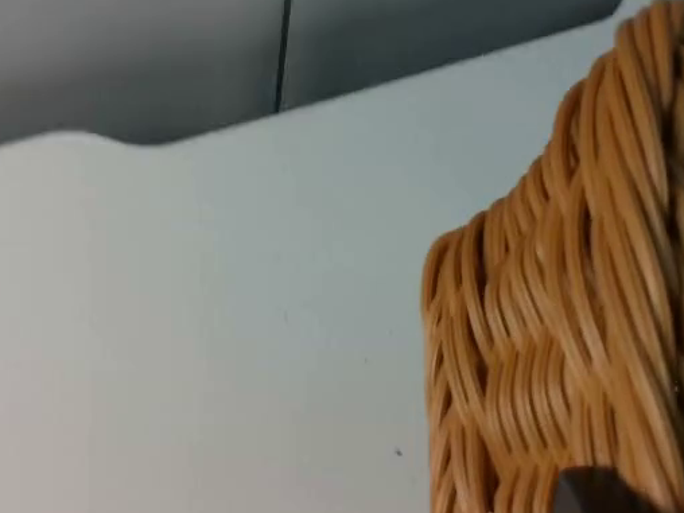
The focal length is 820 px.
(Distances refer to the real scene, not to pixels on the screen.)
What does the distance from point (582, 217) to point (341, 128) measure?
0.38m

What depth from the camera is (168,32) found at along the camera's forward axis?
53.9cm

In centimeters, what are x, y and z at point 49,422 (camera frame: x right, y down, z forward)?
(-14.4, 8.1, 40.6)

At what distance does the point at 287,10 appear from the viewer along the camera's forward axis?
22.25 inches

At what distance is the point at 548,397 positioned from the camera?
145 millimetres

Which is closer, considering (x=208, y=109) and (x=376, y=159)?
(x=376, y=159)

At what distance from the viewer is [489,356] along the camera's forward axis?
6.35 inches

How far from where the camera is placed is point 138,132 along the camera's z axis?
60.0 centimetres

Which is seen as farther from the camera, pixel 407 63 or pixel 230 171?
pixel 407 63

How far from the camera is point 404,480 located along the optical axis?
413 mm

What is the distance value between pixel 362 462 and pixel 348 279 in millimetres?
105

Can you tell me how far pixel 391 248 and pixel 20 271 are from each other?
0.20 meters

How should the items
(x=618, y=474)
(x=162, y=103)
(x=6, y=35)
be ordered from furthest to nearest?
(x=162, y=103)
(x=6, y=35)
(x=618, y=474)

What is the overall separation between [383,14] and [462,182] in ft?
0.54

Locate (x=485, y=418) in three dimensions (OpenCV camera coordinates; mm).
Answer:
(28, 31, 159)

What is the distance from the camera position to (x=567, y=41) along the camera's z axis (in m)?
0.58

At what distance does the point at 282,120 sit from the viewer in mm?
515

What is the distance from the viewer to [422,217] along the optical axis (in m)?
0.49

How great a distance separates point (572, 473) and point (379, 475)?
12.27 inches

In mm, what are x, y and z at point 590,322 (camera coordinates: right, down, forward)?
(40, 11, 134)

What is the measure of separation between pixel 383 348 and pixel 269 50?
9.96 inches

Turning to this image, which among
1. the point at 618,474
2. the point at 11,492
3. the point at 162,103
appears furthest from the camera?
the point at 162,103

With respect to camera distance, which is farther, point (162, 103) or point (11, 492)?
point (162, 103)
